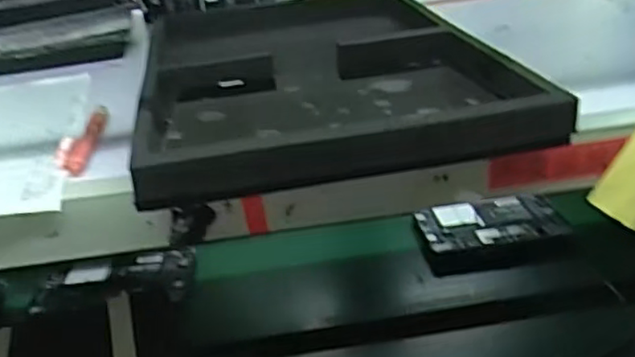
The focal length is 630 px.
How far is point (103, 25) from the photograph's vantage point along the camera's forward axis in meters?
0.769

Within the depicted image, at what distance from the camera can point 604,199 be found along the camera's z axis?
1.621ft

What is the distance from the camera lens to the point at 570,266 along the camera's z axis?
1.124 metres

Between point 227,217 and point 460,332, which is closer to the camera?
point 227,217

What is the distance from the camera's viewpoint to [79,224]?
44.4 cm

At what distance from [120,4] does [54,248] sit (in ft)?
1.402

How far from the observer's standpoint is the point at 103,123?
1.793 ft

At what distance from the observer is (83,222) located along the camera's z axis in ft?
1.459

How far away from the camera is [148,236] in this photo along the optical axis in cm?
45.3

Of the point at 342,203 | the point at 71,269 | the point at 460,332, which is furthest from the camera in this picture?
the point at 71,269

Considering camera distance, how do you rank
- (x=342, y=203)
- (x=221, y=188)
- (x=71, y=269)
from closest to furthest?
(x=221, y=188) < (x=342, y=203) < (x=71, y=269)

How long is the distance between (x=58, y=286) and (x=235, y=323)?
0.355 meters

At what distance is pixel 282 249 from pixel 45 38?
0.655 metres

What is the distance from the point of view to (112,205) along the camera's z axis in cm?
44.8

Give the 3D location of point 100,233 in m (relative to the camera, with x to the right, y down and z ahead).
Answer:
(-0.156, 0.040, 0.450)

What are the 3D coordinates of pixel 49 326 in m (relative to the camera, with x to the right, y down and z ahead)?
(-0.453, 0.249, 1.055)

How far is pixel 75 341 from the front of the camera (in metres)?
1.044

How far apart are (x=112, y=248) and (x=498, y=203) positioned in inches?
37.48

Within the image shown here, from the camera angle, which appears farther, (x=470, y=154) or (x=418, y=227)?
(x=418, y=227)

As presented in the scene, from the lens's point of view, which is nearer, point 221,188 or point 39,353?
point 221,188

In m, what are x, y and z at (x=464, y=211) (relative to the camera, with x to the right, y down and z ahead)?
(0.286, 0.065, 1.235)

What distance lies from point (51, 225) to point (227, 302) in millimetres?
858

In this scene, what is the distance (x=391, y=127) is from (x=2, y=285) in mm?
973
